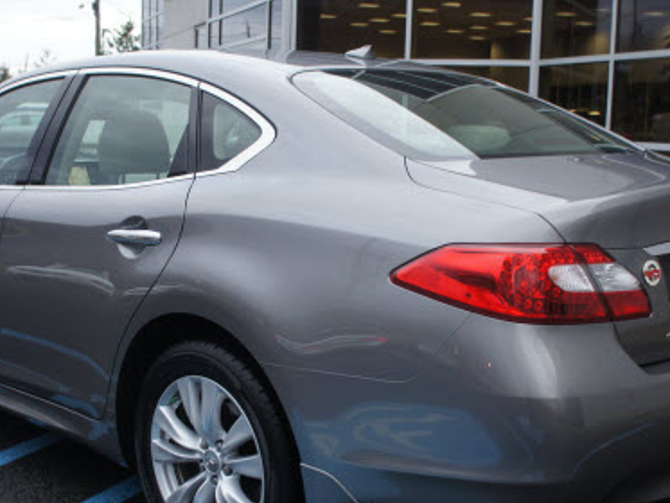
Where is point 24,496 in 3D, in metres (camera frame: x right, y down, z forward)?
(-1.15, 0.91, 3.62)

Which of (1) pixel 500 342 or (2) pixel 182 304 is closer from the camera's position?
(1) pixel 500 342

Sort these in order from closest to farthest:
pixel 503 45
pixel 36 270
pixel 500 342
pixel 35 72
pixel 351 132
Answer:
pixel 500 342, pixel 351 132, pixel 36 270, pixel 35 72, pixel 503 45

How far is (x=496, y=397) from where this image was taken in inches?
88.8

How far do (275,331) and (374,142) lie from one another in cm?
60

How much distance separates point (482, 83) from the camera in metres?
3.69

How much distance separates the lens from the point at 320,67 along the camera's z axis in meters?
3.32

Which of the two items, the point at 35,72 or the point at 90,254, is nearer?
the point at 90,254

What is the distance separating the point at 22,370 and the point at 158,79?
114 centimetres

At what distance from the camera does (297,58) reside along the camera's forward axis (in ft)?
11.4

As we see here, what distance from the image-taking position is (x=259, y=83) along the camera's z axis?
310cm

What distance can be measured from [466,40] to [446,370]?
44.0ft

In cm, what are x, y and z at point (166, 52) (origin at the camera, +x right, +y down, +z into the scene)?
(-60, -70, 355)

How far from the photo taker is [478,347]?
228cm

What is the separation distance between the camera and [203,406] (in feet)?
9.43

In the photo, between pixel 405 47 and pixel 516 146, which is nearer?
pixel 516 146

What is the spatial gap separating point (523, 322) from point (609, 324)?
0.23 m

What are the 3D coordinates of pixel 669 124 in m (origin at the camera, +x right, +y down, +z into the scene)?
(3.81, -1.44, 11.60)

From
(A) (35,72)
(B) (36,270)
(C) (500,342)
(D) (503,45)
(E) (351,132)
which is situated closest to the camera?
(C) (500,342)

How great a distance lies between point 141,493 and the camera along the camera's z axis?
12.2ft

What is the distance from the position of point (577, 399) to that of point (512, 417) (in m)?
0.15

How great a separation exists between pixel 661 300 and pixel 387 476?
0.81 m

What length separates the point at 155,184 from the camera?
3.13 m
